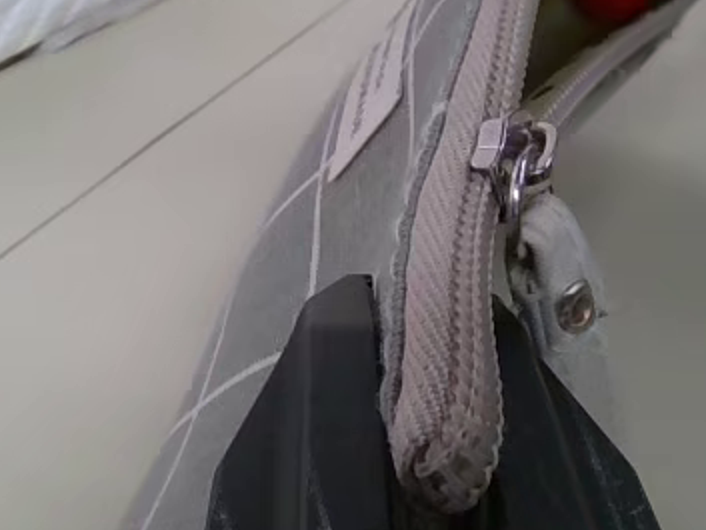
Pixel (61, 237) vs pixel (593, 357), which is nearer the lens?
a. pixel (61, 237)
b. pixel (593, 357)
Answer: b
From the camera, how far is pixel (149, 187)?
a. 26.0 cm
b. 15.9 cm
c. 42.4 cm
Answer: a
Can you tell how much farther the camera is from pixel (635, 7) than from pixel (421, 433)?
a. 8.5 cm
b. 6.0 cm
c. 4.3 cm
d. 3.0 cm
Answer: a
